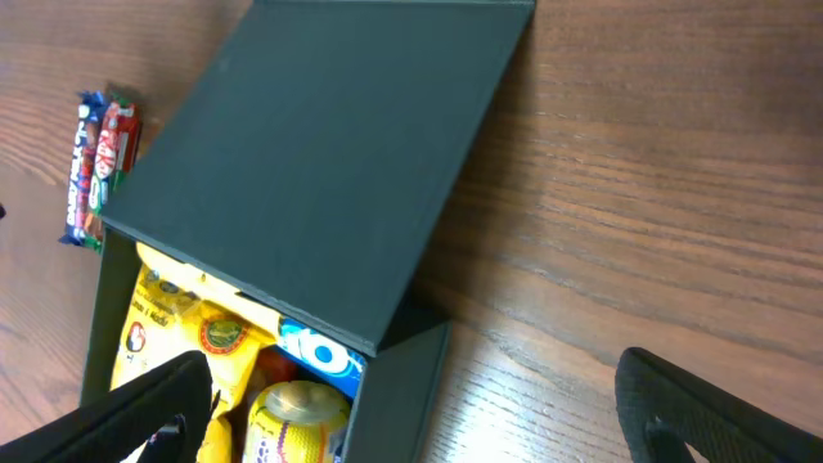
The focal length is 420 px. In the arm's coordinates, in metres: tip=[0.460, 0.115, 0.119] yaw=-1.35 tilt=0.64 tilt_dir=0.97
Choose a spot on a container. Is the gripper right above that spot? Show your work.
Container: at (405, 385)
Spot straight below the gripper: (525, 305)
Gap right in the image ≈ -0.047 m
Gap up in the image ≈ -0.036 m
Image right, in the arm's axes = (cos(yaw), sin(yaw)) = (cos(-1.35), sin(-1.35)) = (0.219, -0.976)
Image up, in the arm's axes = (-sin(yaw), cos(yaw)) = (0.976, 0.219)
Move = gap right * image right + gap up * image up = -0.047 * (0.219, -0.976) + (-0.036) * (0.976, 0.219) = (-0.045, 0.038) m
Goal = tip + move = (0.460, 0.115) + (-0.045, 0.038) = (0.415, 0.153) m
Length of the move = sqrt((-0.045)^2 + 0.038^2) = 0.059 m
Lined up (within 0.02 m)? 0.059 >= 0.02, so no
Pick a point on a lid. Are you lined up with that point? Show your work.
Lid: at (347, 153)
Spot straight below the gripper: (525, 305)
Gap right in the image ≈ -0.074 m
Gap up in the image ≈ 0.073 m
Image right, in the arm's axes = (cos(yaw), sin(yaw)) = (cos(-1.35), sin(-1.35)) = (0.219, -0.976)
Image up, in the arm's axes = (-sin(yaw), cos(yaw)) = (0.976, 0.219)
Move = gap right * image right + gap up * image up = -0.074 * (0.219, -0.976) + 0.073 * (0.976, 0.219) = (0.055, 0.088) m
Goal = tip + move = (0.460, 0.115) + (0.055, 0.088) = (0.515, 0.203) m
Length of the move = sqrt(0.055^2 + 0.088^2) = 0.104 m
Lined up (within 0.02 m)? 0.104 >= 0.02, so no
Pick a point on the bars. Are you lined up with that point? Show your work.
Bars: at (95, 167)
Spot straight below the gripper: (525, 305)
Gap right in the image ≈ -0.360 m
Gap up in the image ≈ 0.093 m
Image right, in the arm's axes = (cos(yaw), sin(yaw)) = (cos(-1.35), sin(-1.35)) = (0.219, -0.976)
Image up, in the arm's axes = (-sin(yaw), cos(yaw)) = (0.976, 0.219)
Move = gap right * image right + gap up * image up = -0.360 * (0.219, -0.976) + 0.093 * (0.976, 0.219) = (0.012, 0.372) m
Goal = tip + move = (0.460, 0.115) + (0.012, 0.372) = (0.472, 0.487) m
Length of the move = sqrt(0.012^2 + 0.372^2) = 0.372 m
Lined up (within 0.02 m)? 0.372 >= 0.02, so no
